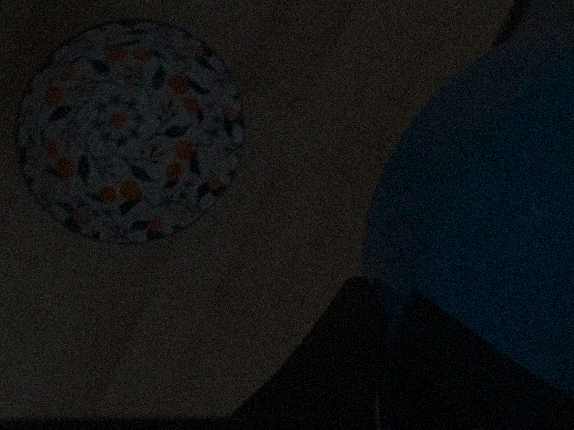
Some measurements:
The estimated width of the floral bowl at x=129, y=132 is 11.9 centimeters.
